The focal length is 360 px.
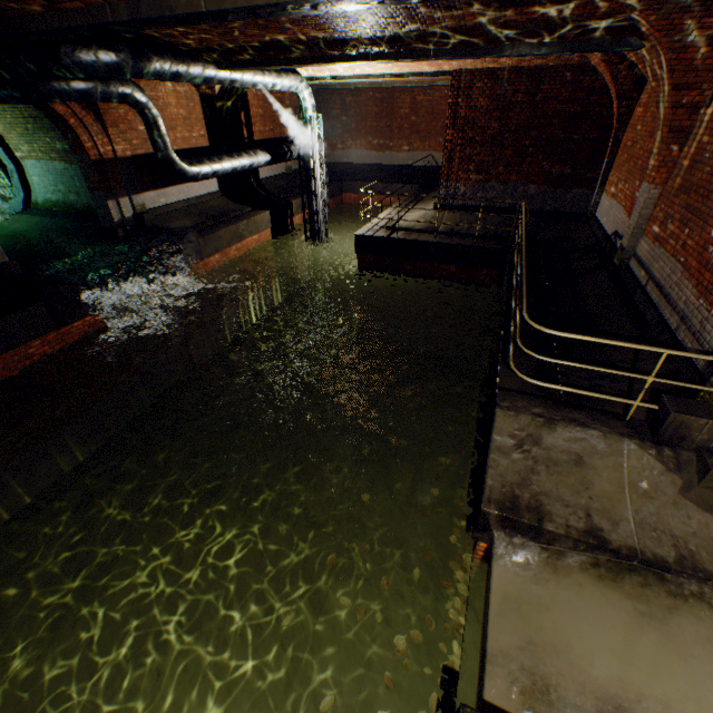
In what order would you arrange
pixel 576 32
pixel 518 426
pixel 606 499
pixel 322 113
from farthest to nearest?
pixel 322 113 > pixel 576 32 > pixel 518 426 > pixel 606 499

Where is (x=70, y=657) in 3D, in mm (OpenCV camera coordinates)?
(-5586, 5891, 6969)

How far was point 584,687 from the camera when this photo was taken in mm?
2846

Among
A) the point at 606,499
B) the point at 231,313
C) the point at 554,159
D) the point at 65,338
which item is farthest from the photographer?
the point at 231,313

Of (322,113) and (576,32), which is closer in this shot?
(576,32)

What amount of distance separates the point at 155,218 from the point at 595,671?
15025 millimetres

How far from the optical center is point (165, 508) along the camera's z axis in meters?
9.48

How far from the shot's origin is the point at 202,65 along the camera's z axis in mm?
8070

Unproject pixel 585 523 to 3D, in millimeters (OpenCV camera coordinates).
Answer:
(2377, 1729, 3701)

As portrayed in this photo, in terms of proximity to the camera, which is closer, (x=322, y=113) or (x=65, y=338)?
(x=65, y=338)

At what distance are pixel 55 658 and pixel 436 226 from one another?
13.7m

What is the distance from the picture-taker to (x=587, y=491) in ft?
13.0

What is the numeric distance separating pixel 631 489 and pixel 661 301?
3708 mm

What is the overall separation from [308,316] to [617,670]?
16085 mm

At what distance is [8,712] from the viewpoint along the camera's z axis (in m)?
6.27

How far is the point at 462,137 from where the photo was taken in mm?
11562

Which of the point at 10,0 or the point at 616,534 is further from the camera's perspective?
the point at 10,0

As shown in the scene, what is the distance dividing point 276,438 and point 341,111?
1994 cm

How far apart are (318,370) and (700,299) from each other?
36.9 feet

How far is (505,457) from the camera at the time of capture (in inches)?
170

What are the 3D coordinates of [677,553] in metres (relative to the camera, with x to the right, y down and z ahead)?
(3.11, 1.90, 3.45)

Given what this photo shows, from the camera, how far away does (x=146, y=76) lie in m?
7.21

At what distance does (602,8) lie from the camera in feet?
17.0
